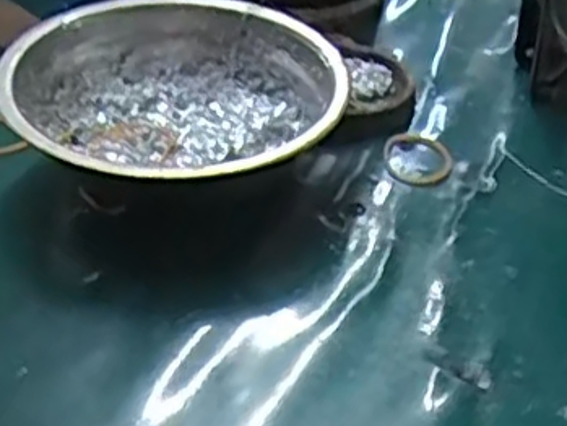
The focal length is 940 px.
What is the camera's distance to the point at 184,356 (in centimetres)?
29.1

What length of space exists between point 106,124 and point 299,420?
16.6cm

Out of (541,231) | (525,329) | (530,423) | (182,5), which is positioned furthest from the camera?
(182,5)

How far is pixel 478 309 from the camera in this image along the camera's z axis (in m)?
0.308

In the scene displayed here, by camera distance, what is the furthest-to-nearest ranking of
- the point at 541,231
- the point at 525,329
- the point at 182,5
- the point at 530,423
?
the point at 182,5 → the point at 541,231 → the point at 525,329 → the point at 530,423

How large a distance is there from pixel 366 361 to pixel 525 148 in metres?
0.143

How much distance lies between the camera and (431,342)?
0.297 m

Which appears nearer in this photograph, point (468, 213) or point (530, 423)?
point (530, 423)

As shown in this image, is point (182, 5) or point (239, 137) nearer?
point (239, 137)

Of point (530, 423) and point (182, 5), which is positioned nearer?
point (530, 423)

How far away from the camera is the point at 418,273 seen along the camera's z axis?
0.326 metres

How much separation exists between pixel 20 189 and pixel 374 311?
155mm

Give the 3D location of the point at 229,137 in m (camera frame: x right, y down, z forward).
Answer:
(-0.020, -0.029, 0.364)

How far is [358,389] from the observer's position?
28.1cm

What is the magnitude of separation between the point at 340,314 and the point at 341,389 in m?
0.033

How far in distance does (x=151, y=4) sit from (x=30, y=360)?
0.590 feet

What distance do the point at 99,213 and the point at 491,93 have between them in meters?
0.189

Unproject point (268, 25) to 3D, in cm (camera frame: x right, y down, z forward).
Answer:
(-0.6, -7.9, 40.4)

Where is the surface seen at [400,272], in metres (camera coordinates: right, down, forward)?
(0.041, 0.021, 0.326)

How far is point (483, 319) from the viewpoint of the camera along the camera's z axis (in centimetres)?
30.4

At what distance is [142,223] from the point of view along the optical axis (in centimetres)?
35.6

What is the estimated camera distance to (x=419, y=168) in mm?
380

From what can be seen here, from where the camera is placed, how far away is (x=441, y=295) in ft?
1.029
